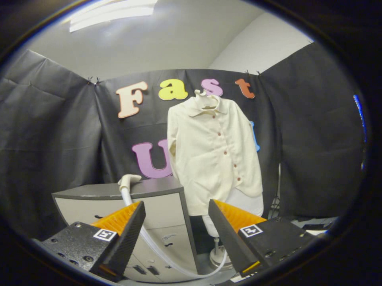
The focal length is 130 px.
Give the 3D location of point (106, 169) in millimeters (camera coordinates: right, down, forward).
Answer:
(-542, 191, 704)

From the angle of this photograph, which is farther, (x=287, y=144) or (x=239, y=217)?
(x=287, y=144)

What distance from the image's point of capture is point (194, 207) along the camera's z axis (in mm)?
488

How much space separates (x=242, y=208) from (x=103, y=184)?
0.693 meters

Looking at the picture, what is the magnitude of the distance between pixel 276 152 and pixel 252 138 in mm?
669

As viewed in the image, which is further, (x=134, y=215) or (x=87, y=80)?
(x=87, y=80)

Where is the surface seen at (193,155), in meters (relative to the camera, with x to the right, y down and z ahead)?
(0.011, 0.058, 0.526)

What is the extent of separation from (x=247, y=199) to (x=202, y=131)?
42.8 centimetres

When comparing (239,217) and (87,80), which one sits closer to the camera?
(239,217)

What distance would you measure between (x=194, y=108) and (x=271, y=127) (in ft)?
2.855

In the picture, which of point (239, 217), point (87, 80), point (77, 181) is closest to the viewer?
point (239, 217)

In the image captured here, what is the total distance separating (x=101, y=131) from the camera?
730 millimetres

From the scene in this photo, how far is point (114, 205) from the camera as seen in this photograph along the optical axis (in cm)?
30.5

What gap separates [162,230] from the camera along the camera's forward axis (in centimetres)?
32.0

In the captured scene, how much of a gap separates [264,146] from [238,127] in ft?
1.991

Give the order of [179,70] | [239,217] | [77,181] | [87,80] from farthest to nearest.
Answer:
[179,70]
[87,80]
[77,181]
[239,217]

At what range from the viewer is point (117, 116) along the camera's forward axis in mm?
814

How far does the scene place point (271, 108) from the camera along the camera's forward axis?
1.082m

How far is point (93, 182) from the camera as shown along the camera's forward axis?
0.589 meters

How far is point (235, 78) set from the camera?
1.095m

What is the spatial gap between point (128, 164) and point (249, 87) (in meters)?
1.335

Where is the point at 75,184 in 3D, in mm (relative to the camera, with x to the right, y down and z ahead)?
(-630, 263, 471)

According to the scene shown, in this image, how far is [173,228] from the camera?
33.0cm
